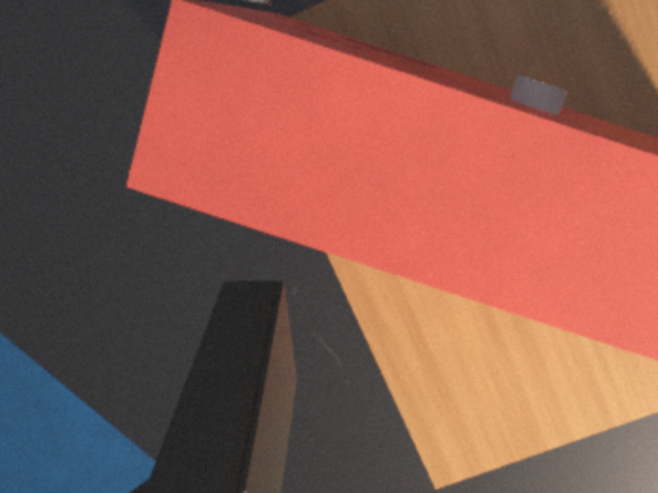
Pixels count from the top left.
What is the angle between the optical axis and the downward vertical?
about 18 degrees
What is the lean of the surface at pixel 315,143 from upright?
about 90 degrees
